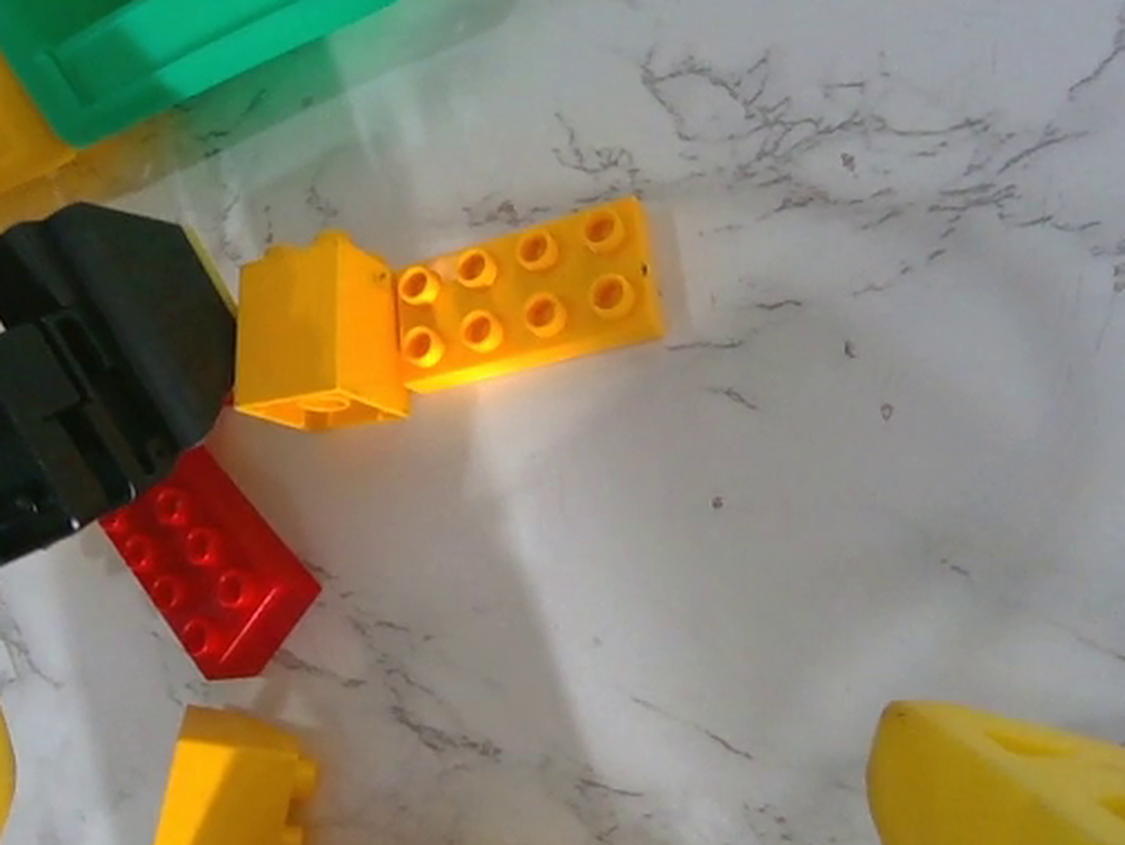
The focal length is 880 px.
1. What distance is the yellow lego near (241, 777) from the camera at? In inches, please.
I'd say 8.0 in.
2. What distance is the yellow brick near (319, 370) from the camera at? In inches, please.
I'd say 8.0 in.
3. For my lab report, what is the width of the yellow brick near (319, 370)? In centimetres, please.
About 3.9 cm across.
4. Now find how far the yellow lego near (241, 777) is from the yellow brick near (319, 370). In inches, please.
Approximately 3.8 in.
